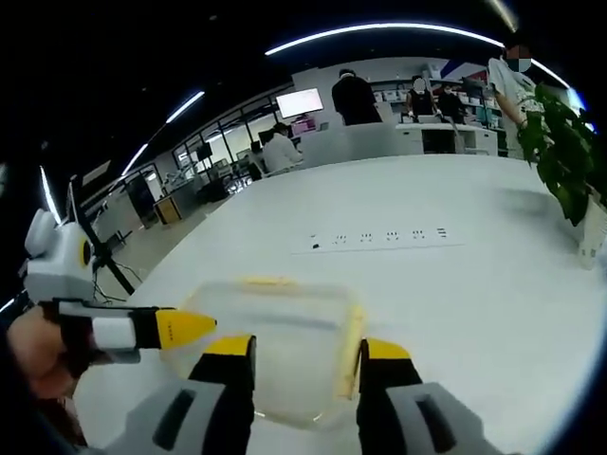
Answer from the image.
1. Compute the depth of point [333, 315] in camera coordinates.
21.2 cm
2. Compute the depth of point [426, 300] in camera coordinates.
18.6 cm
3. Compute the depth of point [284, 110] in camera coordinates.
228.8 cm
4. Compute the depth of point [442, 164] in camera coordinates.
52.2 cm
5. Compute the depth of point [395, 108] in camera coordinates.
342.1 cm
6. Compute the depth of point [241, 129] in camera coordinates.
488.1 cm
